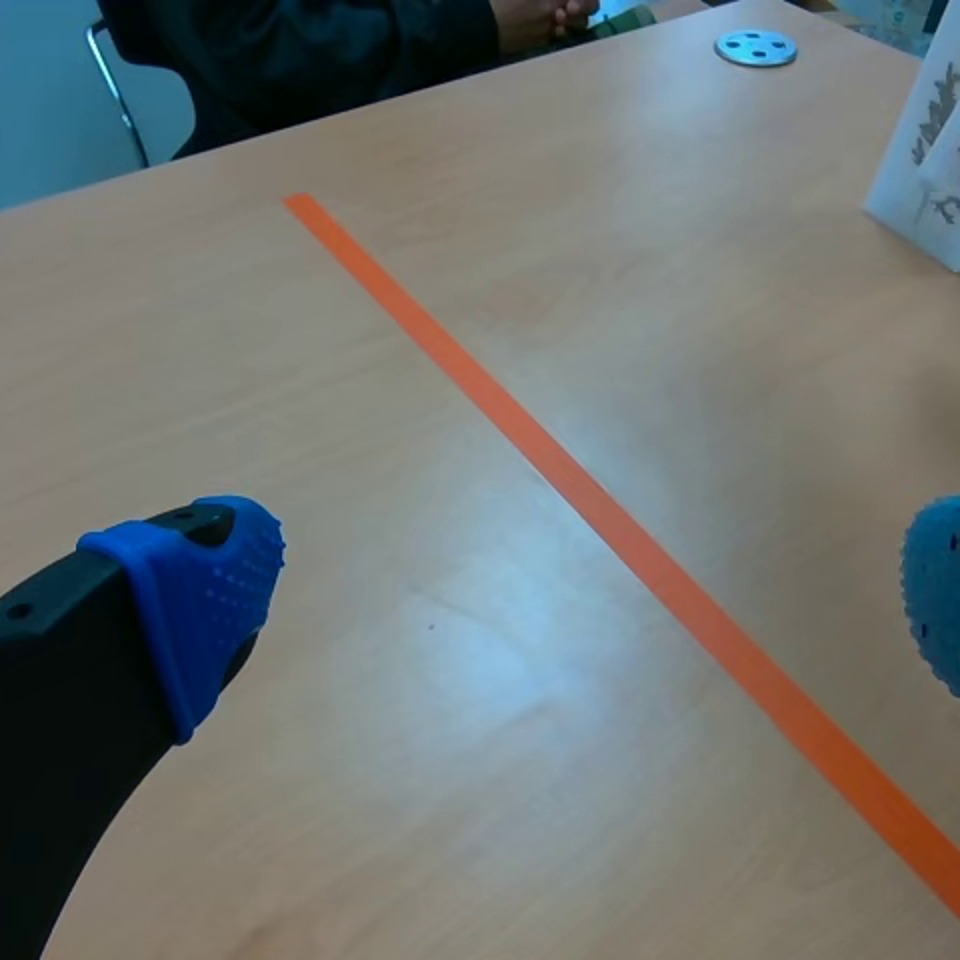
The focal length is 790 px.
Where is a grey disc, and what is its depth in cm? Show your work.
Pixel: (753, 49)
Opposite edges: (716, 43), (796, 53)
Size in the image = sqrt((796 - 716)**2 + (53 - 43)**2) = 81 px
Physical size ~ 7.0 cm
Depth = focal length * physical size / size in the image = 790 * 7.0 / 81 = 68.3 cm
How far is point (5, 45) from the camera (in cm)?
90.0
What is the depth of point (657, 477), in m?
0.388
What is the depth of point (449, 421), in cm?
40.8
